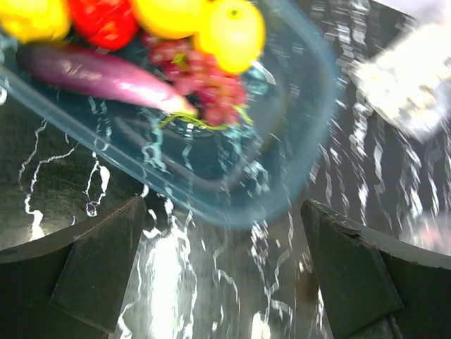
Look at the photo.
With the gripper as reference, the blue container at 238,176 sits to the right.
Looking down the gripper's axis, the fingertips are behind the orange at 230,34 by 207 mm.
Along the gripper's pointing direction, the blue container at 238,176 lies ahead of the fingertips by 138 mm.
